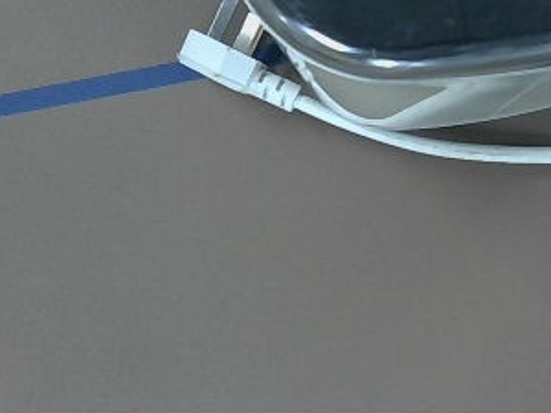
The camera is separated from the spot at x=465, y=311 by 38.3 centimetres.
The camera sees the spot at x=138, y=342 at a depth of 40.5 centimetres.
The camera's distance to the spot at x=300, y=351 comes out to 39.4 centimetres.
The camera sees the spot at x=52, y=134 at a depth of 41.0 centimetres.
The distance of the spot at x=491, y=375 from the spot at x=52, y=134 is about 23.2 centimetres.
The depth of the spot at x=96, y=388 is 40.8 centimetres.
